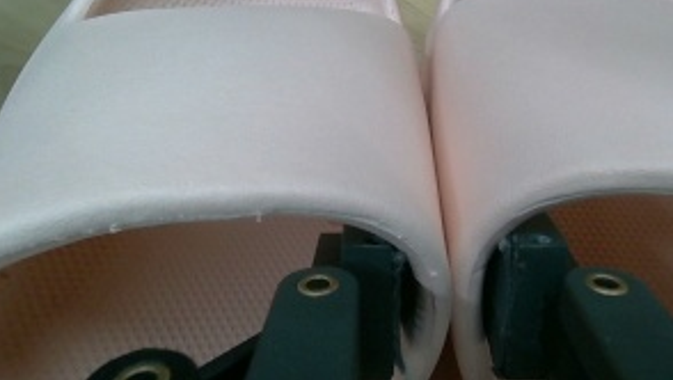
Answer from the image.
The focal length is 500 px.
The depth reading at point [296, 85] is 8.6 cm.
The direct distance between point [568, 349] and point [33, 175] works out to 8.1 cm.
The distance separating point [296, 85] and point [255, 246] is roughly 8.0 cm.
